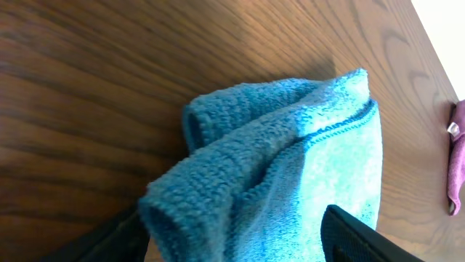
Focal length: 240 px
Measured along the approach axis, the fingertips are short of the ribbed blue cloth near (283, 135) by 0.016 m.
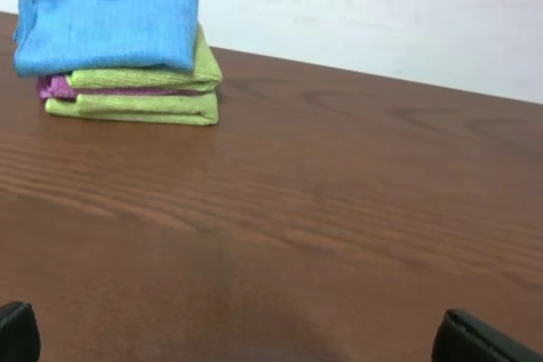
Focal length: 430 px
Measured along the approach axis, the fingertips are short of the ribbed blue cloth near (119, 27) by 0.353 m.
